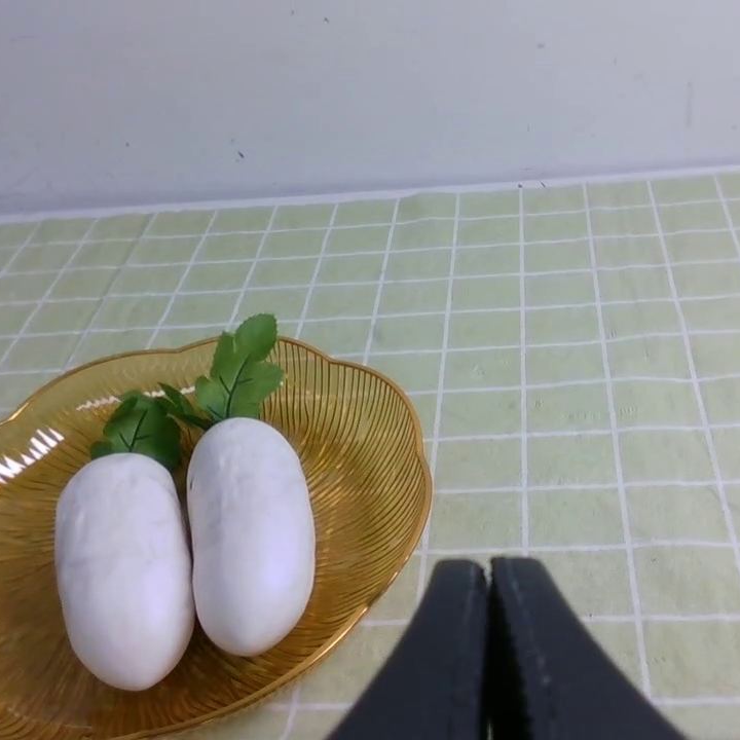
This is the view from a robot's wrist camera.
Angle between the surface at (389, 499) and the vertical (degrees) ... 48 deg
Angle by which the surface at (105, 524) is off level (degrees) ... 4 deg
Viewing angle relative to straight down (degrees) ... 53 deg
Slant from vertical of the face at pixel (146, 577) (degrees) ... 59 deg
